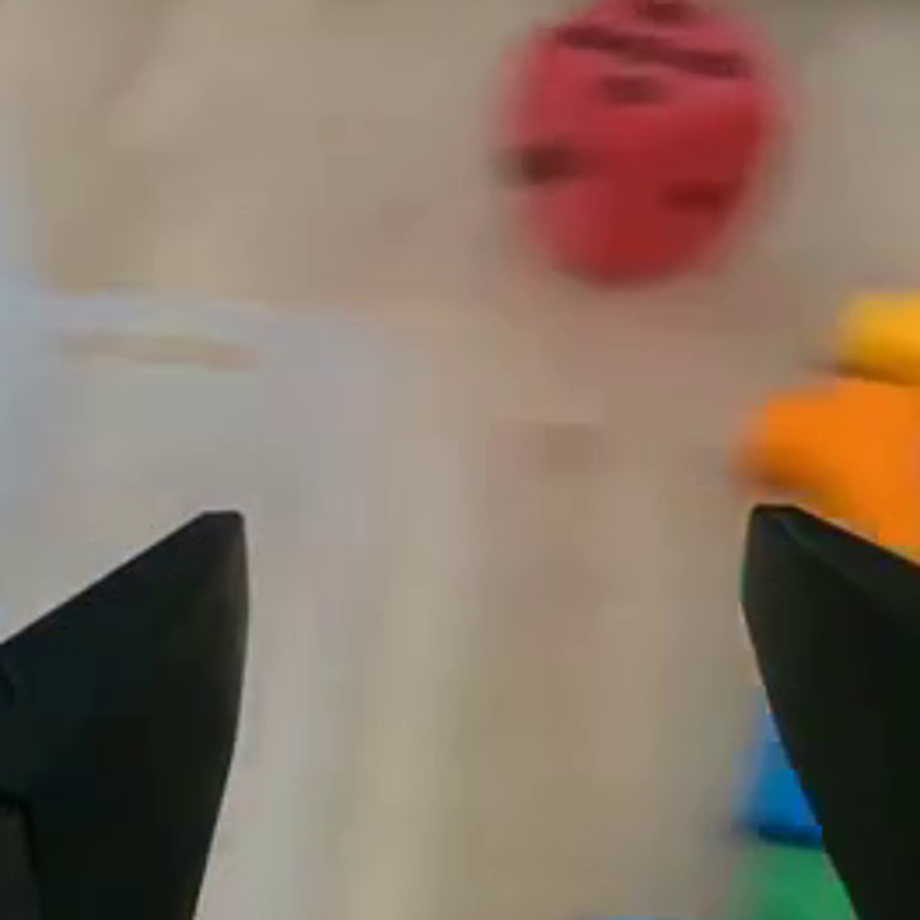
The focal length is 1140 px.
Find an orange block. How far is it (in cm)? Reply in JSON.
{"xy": [844, 439], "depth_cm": 34.8}
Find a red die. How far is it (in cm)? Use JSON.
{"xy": [641, 110], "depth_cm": 37.7}
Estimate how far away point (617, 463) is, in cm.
38.3
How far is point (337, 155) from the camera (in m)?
0.48
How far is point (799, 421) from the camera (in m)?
0.36
